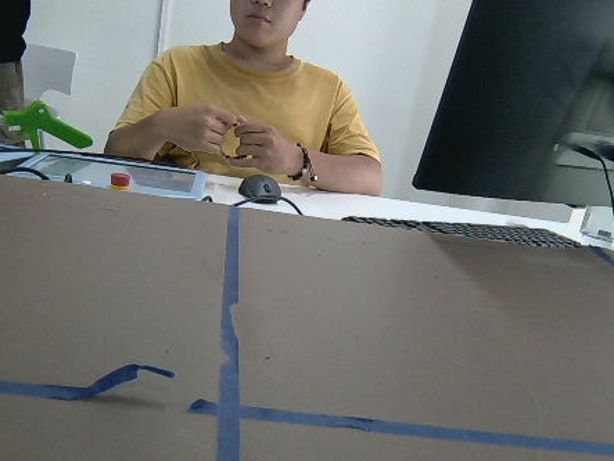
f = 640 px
What's the distance from my viewpoint to point <539, 392> (millimeters)?
=> Roughly 370 mm from the viewpoint.
Which lies at the greater depth: point <413, 449> or point <333, 267>?
=> Point <333, 267> is further.
How far away from the viewer does point <415, 434> sit (millimeters)?
=> It's 303 mm away.
How much farther off is point <244, 87> than point <27, 152> (millimeters)?
=> I'd say 365 mm.
Give me the depth of point <176, 89>. [millimeters]
=> 1444 mm.
distance from point <333, 267> to point <415, 434> (millimeters)?
=> Close to 238 mm.
